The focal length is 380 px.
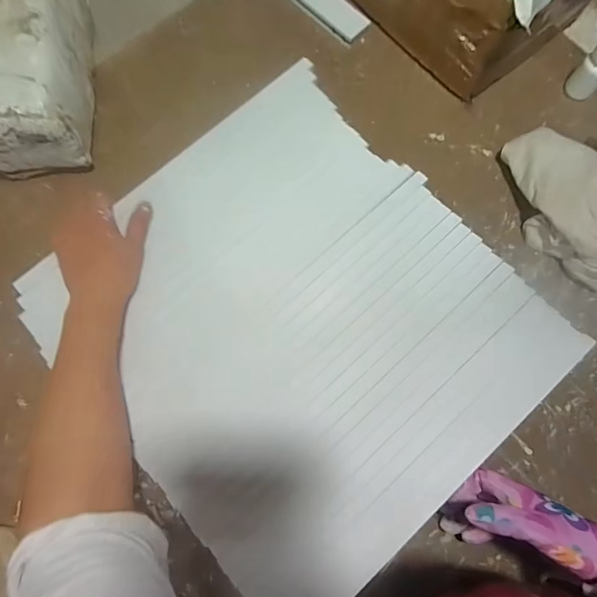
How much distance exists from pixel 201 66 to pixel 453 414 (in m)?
0.546

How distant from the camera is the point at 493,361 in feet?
1.294

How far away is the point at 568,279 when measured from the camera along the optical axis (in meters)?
0.469

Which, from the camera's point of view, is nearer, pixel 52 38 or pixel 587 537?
pixel 587 537

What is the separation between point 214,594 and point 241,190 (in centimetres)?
44.2

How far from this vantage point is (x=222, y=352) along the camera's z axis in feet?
1.290

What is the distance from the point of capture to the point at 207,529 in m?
0.345

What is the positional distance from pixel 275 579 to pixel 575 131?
65.5cm

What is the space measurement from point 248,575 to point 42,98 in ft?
1.684

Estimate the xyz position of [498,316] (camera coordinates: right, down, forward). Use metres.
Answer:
(0.217, 0.022, 0.411)

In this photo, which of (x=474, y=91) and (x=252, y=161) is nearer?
(x=252, y=161)

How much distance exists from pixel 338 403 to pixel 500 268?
0.235 meters

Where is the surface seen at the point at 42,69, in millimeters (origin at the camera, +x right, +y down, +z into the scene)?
(-259, -228, 415)

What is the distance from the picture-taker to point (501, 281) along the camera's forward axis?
0.422m

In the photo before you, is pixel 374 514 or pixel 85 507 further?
pixel 374 514

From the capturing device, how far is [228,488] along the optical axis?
359mm

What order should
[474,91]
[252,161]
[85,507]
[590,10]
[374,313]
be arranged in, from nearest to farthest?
1. [85,507]
2. [374,313]
3. [252,161]
4. [474,91]
5. [590,10]

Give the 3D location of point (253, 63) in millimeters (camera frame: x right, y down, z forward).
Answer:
(-61, -315, 557)

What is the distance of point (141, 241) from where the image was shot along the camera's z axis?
1.374 ft

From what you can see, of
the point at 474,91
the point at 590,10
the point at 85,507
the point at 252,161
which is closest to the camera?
the point at 85,507

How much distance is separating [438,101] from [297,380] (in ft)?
1.389

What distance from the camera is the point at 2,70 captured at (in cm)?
40.6

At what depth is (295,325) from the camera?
40.4 cm
